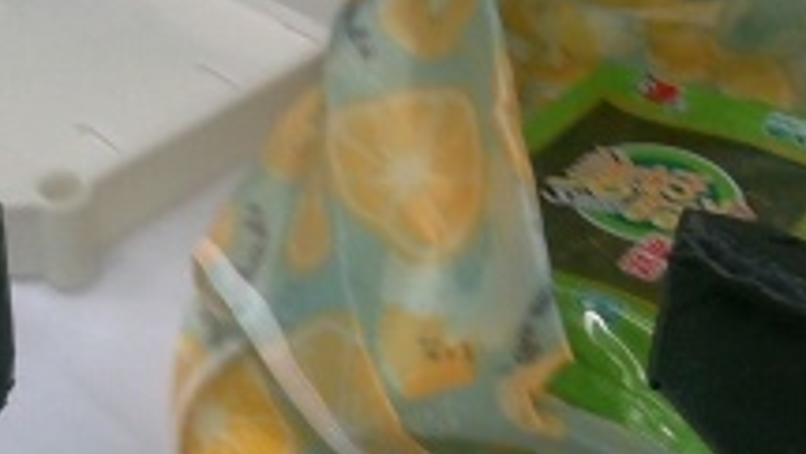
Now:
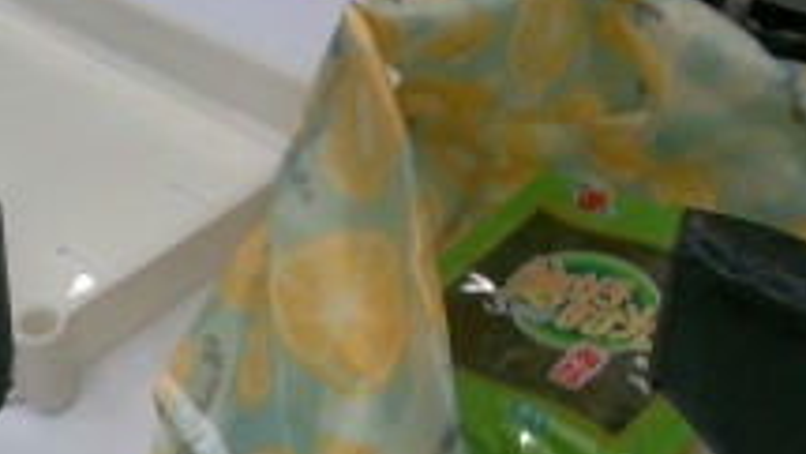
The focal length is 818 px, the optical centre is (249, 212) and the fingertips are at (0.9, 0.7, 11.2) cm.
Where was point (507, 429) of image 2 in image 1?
[575, 319]
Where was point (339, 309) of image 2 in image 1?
[403, 172]
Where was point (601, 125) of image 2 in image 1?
[673, 14]
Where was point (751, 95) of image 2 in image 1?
out of view
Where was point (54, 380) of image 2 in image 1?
[74, 256]
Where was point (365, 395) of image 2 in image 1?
[434, 264]
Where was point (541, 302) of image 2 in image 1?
[607, 193]
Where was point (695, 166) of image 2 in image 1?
[775, 60]
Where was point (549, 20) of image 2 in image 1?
out of view
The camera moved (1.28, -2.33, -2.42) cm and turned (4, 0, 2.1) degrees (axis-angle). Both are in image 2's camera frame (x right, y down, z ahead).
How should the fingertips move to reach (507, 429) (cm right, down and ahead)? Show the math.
In image 1: (575, 319)
Lens distortion: small
Corrected for the turn = (575, 319) rotated by (-4, 0, -2.1) degrees = (583, 365)
Shift in x = 583 − 507 = 76 px
Pixels from centre = 583 − 249 = 334 px
Depth = (focal length × move right − pixels from centre × move ahead) ÷ shift = (818 × 1.28 − 334 × (-2.42)) ÷ 76 = (1047.04 − (-808.28)) ÷ 76 = 1855.32 ÷ 76 = 24.4 cm
Right of the camera = (x − centre x) × depth ÷ focal length = (507 − 249) × 24.4 ÷ 818 = 7.7 cm
Down from the camera = (y − centre y) × depth ÷ focal length = (429 − 212) × 24.4 ÷ 818 = 6.5 cm
Offset = (right, down, depth) − fingertips = (7.7, 6.5, 24.4) − (0.9, 0.7, 11.2) = (6.8, 5.8, 13.2) cm
Between the fingers? no
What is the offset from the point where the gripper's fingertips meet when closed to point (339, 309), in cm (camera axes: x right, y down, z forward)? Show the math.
In image 1: (403, 172)
Lens distortion: small
Corrected for the turn = (403, 172) rotated by (-4, 0, -2.1) degrees = (402, 224)
Shift in y = 224 − 309 = -85 px
Pixels from centre = 224 − 212 = 12 px
Depth = (focal length × move down − pixels from centre × move ahead) ÷ shift = (818 × (-2.33) − 12 × (-2.42)) ÷ (-85) = (-1905.94 − (-29.04)) ÷ (-85) = -1876.9 ÷ (-85) = 22.1 cm
Right of the camera = (x − centre x) × depth ÷ focal length = (339 − 249) × 22.1 ÷ 818 = 2.4 cm
Down from the camera = (y − centre y) × depth ÷ focal length = (309 − 212) × 22.1 ÷ 818 = 2.6 cm
Offset = (right, down, depth) − fingertips = (2.4, 2.6, 22.1) − (0.9, 0.7, 11.2) = (1.5, 1.9, 10.9) cm
Between the fingers? no
